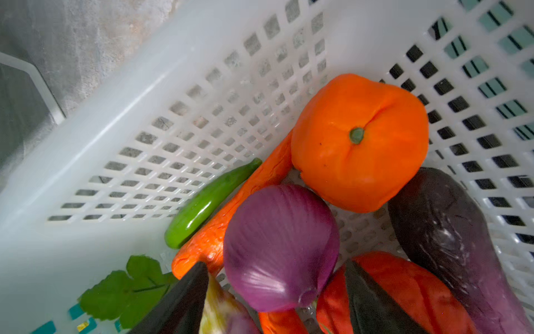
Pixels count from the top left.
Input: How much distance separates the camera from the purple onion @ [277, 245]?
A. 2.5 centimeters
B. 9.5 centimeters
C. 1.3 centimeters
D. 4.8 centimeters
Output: B.
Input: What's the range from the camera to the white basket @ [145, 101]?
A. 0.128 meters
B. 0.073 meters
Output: B.
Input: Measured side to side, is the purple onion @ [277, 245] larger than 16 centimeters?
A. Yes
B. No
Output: B.
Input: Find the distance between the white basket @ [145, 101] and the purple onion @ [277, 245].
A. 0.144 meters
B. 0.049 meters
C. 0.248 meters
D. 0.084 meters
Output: D.
